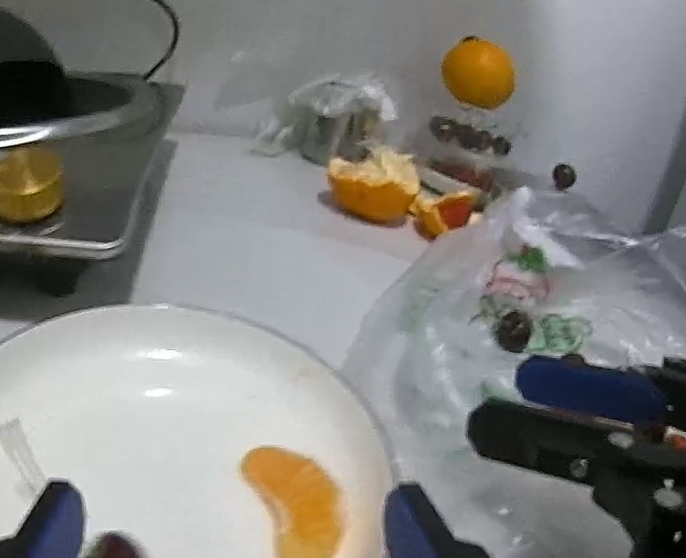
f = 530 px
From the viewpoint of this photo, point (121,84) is 48 cm away.
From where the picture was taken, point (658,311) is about 38 cm away.
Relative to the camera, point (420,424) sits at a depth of 26 cm.
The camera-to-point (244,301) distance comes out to 34 cm.
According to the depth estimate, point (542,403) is 19 cm from the camera.
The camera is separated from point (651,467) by 11 cm.
